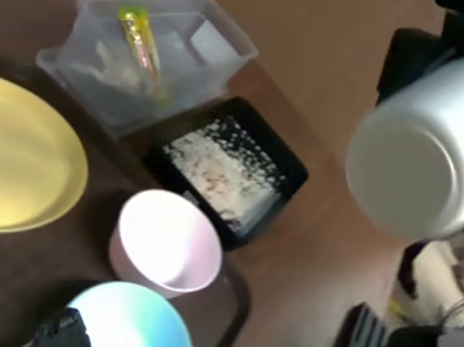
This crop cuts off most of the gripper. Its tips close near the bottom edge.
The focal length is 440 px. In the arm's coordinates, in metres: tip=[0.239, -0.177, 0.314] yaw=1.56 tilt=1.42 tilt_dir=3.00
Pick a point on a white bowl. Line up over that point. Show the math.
White bowl: at (447, 144)
Where the gripper would land: below the image
Error right in the image ≈ 0.046 m
Error up in the image ≈ 0.083 m
Image right, in the arm's axes = (cos(yaw), sin(yaw)) = (cos(1.56), sin(1.56)) = (0.011, 1.000)
Image up, in the arm's axes = (-sin(yaw), cos(yaw)) = (-1.000, 0.011)
Move = error right × image right + error up × image up = 0.046 × (0.011, 1.000) + 0.083 × (-1.000, 0.011) = (-0.082, 0.047) m
Target = tip + move = (0.239, -0.177) + (-0.082, 0.047) = (0.157, -0.130) m
Distance to move = √((-0.082)² + 0.047²) = 0.095 m
Lined up already (within 0.02 m)? 0.095 ≥ 0.02, so no
